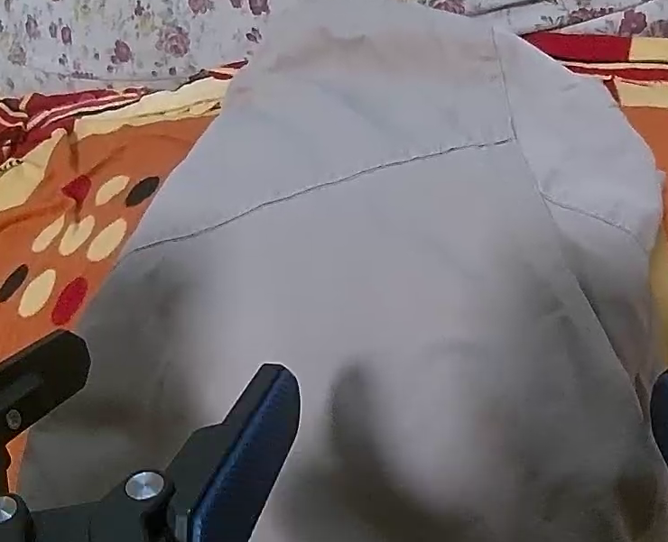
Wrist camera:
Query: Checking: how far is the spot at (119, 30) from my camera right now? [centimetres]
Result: 51.0
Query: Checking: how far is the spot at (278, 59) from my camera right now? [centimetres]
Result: 25.9
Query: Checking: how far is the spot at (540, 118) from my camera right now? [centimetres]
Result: 17.6
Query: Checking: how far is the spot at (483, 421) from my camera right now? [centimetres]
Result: 12.7
